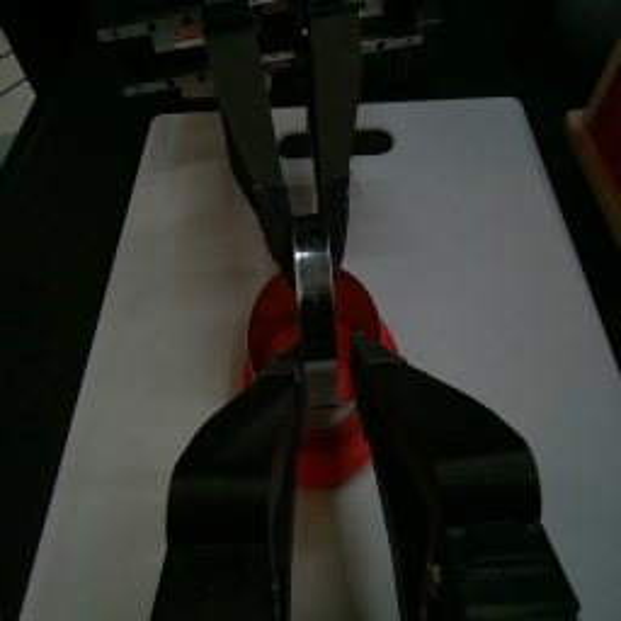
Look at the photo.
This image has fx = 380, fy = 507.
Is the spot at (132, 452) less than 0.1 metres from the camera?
No.

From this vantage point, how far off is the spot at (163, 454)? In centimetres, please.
18.8 centimetres.

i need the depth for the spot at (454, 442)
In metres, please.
0.076 metres.

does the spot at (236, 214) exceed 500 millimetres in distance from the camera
No.

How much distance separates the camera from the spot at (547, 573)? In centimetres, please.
6.5 centimetres.

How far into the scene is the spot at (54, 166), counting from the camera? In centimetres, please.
27.7 centimetres.

